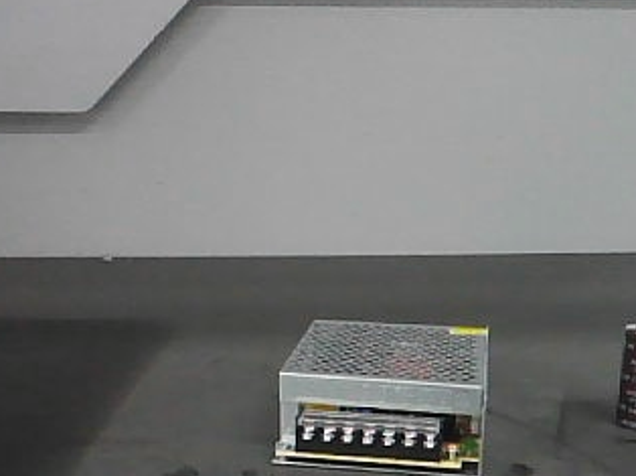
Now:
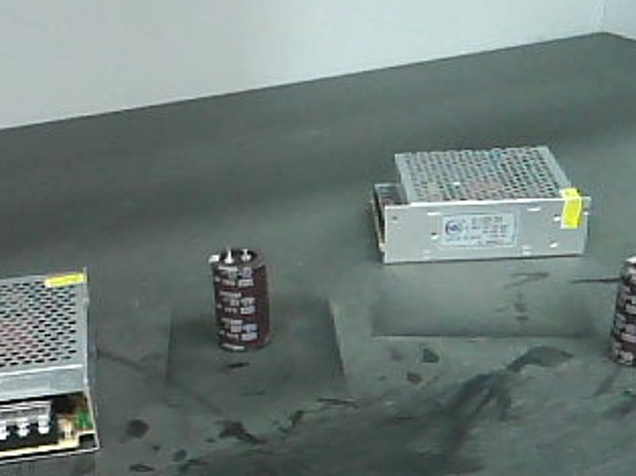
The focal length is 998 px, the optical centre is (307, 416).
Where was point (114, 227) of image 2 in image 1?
[509, 327]
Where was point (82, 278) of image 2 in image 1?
[484, 332]
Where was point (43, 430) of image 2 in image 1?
[429, 445]
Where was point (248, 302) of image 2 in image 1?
out of view
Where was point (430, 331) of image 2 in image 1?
out of view
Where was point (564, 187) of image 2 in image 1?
out of view
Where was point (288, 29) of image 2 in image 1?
out of view
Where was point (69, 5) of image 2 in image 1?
[497, 150]
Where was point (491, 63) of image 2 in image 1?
out of view
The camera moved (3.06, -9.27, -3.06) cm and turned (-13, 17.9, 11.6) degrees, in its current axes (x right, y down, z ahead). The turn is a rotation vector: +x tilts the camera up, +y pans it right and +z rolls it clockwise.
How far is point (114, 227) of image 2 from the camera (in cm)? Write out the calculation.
Match in image 1: (509, 327)
Lens distortion: small
Corrected for the turn = (509, 327) rotated by (13, -17.9, -11.6) degrees = (150, 83)
Parallax in y = 83 − 227 = -144 px
Pixels from centre = 83 − 416 = -333 px
Depth = (focal length × move down − pixels from centre × move ahead) / parallax = (998 × (-9.27) − (-333) × (-3.06)) / (-144) = (-9251.46 − 1018.98) / (-144) = -10270.44 / (-144) = 71.3 cm
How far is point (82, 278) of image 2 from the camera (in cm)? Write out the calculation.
Match in image 1: (484, 332)
Lens distortion: small
Corrected for the turn = (484, 332) rotated by (13, -17.9, -11.6) degrees = (126, 92)
Parallax in y = 92 − 278 = -186 px
Pixels from centre = 92 − 416 = -324 px
Depth = (focal length × move down − pixels from centre × move ahead) / parallax = (998 × (-9.27) − (-324) × (-3.06)) / (-186) = (-9251.46 − 991.44) / (-186) = -10242.9 / (-186) = 55.1 cm
